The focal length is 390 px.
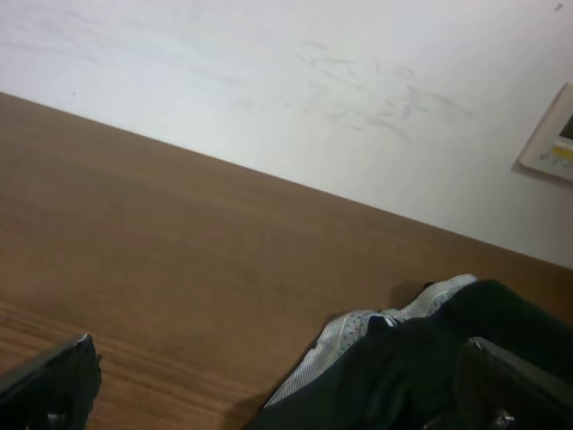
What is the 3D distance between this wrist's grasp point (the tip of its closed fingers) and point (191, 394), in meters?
0.210

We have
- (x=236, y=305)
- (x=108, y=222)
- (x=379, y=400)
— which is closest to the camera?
(x=379, y=400)

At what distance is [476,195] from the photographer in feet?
2.032

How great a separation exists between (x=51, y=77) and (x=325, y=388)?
0.596m

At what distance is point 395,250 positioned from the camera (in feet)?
1.793

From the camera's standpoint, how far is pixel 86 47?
1.834ft

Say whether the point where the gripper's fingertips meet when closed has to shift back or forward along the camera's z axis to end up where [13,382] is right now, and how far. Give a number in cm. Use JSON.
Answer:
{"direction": "back", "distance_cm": 2.9}

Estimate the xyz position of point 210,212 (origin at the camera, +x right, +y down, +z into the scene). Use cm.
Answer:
(-9.6, -0.4, 49.1)

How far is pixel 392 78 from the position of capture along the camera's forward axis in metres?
0.548

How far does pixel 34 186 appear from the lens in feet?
1.394

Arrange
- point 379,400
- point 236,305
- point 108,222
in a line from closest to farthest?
point 379,400, point 236,305, point 108,222

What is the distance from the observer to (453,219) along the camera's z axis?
2.113 feet

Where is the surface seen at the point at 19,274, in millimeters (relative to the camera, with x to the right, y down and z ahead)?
(-223, 49, 316)

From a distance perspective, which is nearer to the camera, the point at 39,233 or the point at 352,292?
the point at 39,233

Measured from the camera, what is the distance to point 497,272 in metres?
0.575

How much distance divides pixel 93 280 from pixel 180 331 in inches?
3.67

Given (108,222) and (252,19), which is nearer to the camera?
(108,222)

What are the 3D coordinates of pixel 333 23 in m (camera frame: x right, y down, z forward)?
(0.063, -0.258, 0.520)

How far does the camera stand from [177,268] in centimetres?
38.2

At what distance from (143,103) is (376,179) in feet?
1.261

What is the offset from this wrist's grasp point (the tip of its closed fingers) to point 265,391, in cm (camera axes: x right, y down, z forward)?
(-1.3, 9.9, 19.8)

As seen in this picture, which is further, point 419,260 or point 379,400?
point 419,260

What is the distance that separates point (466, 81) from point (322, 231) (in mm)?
288

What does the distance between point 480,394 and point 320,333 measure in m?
0.286

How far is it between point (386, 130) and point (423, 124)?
53 millimetres

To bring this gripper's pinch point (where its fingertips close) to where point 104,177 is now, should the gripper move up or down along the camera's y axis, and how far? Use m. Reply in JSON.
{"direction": "up", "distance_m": 0.082}

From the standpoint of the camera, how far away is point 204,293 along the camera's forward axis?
1.190ft
